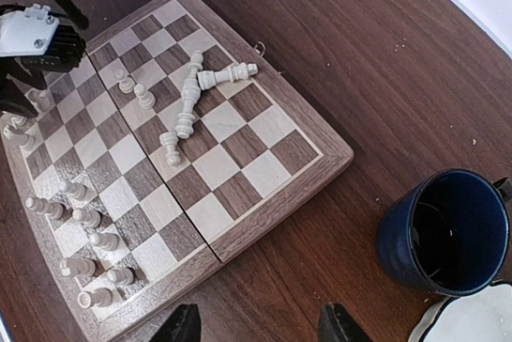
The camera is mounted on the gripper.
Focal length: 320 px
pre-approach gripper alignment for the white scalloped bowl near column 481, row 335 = 20.8 cm right and 15.3 cm down
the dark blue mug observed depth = 24.6 cm
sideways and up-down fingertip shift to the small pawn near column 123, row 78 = 13.6 cm left and 3.4 cm up
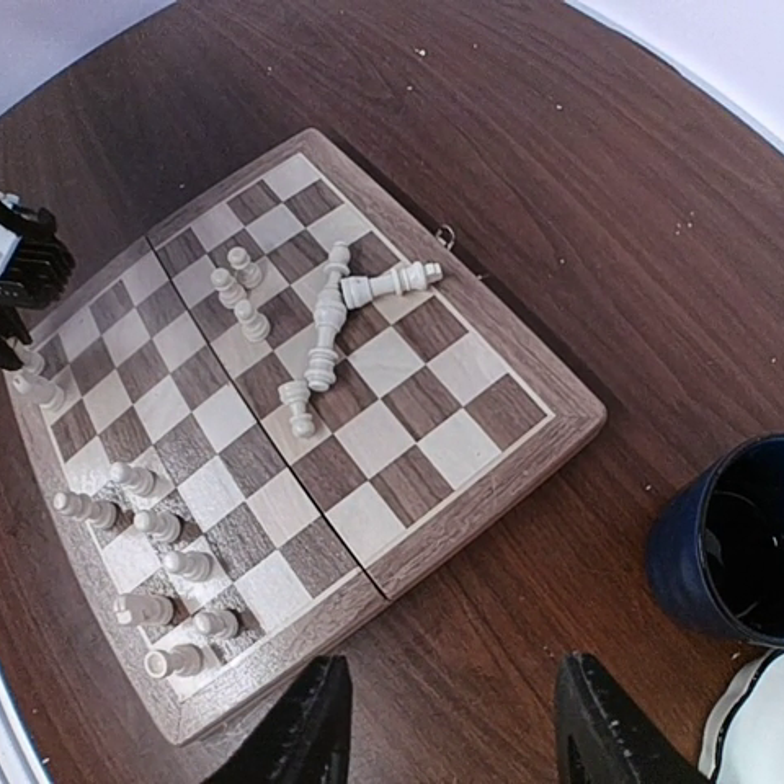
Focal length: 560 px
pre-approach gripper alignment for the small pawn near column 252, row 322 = 11.0 cm left and 0.1 cm up
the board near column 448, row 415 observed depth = 27.7 cm
